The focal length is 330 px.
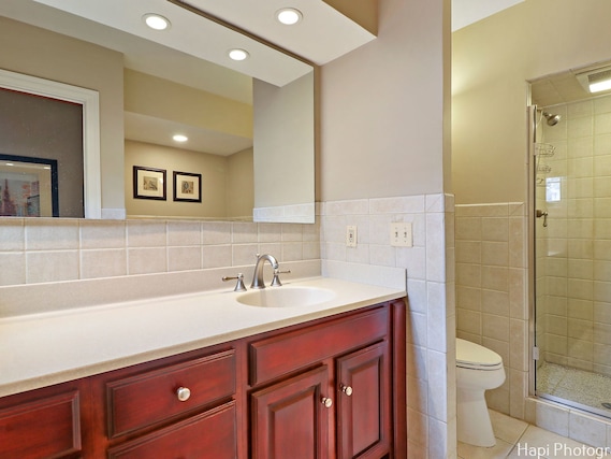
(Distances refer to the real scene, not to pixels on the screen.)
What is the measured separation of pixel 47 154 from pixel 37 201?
0.17 m

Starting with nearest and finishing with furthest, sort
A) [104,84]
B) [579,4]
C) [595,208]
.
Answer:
1. [104,84]
2. [579,4]
3. [595,208]

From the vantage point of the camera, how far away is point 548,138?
6.97ft

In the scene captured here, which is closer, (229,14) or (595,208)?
(229,14)

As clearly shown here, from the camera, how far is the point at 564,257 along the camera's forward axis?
7.50 ft

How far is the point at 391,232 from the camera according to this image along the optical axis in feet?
5.01

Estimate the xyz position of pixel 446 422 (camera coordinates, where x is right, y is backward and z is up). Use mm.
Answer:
(581, -1370, -800)

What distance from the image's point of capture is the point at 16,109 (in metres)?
1.08

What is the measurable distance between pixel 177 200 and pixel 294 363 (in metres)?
0.83

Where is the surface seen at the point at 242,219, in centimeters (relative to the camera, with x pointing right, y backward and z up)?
(-31, -161, 5)

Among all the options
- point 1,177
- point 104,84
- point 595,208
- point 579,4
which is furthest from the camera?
point 595,208

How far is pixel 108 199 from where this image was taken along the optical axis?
1250 millimetres

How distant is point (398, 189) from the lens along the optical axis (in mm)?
1506

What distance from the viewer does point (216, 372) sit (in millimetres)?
889

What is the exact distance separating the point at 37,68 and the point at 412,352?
5.96 ft

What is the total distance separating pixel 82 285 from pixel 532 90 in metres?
2.50

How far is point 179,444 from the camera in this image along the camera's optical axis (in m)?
0.83

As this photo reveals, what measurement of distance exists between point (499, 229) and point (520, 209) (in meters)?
0.16

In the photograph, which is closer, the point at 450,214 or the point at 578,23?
the point at 450,214

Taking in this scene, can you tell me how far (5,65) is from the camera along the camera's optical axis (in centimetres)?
107

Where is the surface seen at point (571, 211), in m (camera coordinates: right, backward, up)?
(1.80, -2.26, 0.12)

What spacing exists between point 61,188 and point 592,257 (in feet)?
9.97

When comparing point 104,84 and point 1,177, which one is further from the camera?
point 104,84
